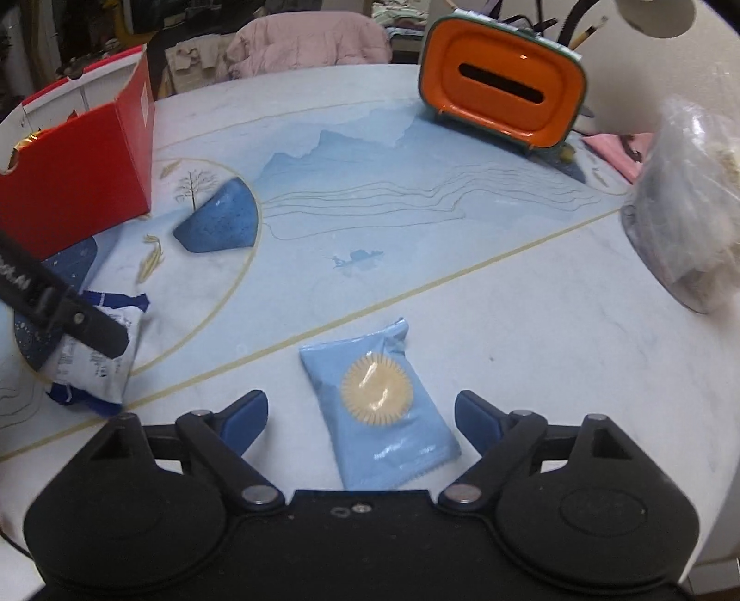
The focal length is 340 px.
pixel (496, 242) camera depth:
0.26 meters.
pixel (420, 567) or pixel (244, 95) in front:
Pixel (420, 567).
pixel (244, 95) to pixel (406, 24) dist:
3.24 meters.
